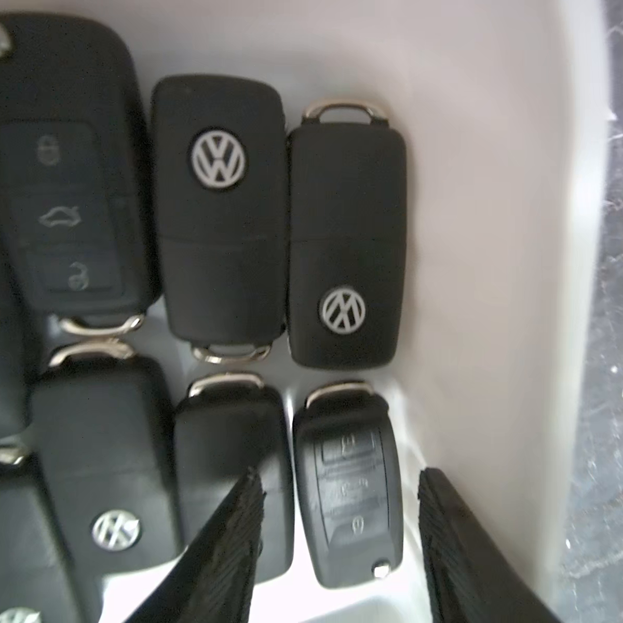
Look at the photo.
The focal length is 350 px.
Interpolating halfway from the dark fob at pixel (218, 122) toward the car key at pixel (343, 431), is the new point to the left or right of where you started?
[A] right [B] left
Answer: A
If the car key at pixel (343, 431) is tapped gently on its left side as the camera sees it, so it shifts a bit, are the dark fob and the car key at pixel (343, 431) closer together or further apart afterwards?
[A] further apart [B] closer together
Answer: A
